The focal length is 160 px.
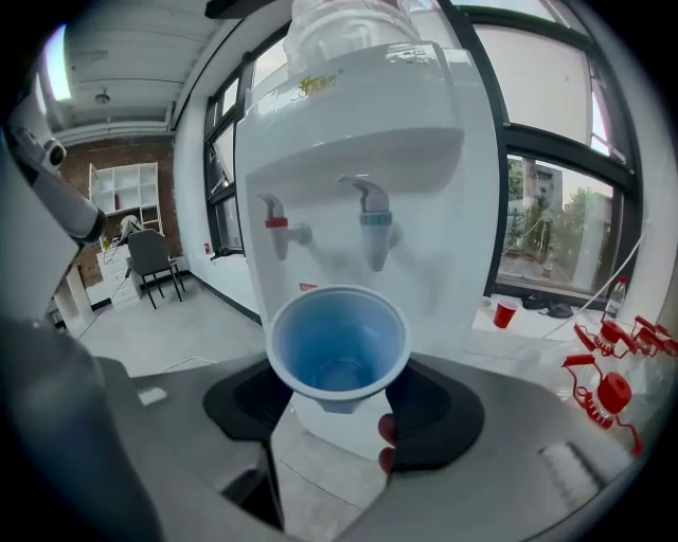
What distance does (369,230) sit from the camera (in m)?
0.110

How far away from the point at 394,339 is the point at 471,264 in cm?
9.4

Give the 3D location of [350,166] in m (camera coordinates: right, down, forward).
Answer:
(0.010, -0.099, 0.135)

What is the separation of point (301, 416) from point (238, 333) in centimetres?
79.8

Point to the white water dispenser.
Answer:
(371, 149)

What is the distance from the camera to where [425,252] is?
13.6 cm

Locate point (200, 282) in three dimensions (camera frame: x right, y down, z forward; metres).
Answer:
(-1.796, 0.139, 1.689)

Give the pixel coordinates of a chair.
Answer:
(154, 266)

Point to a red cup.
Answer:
[507, 312]

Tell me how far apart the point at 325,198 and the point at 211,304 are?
5.499ft

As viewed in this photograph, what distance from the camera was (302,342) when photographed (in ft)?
0.312

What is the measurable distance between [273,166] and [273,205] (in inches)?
1.92

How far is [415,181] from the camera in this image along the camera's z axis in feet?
0.381

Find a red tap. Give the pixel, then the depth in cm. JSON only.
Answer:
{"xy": [278, 226], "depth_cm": 15.3}

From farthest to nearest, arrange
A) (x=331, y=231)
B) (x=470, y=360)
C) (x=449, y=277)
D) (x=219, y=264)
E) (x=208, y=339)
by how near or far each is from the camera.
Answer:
(x=219, y=264) > (x=208, y=339) > (x=470, y=360) > (x=331, y=231) > (x=449, y=277)

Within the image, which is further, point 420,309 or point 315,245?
point 315,245

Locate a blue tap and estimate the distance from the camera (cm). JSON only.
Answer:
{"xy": [373, 221], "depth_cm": 10.6}

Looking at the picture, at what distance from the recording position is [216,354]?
76.8cm

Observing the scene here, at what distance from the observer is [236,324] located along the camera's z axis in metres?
1.024

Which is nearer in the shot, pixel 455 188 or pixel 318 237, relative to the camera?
pixel 455 188

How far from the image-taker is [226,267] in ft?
3.512

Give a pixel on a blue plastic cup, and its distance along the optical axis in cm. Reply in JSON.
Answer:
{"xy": [339, 348], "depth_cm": 10.5}

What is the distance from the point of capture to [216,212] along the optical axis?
166.2 cm
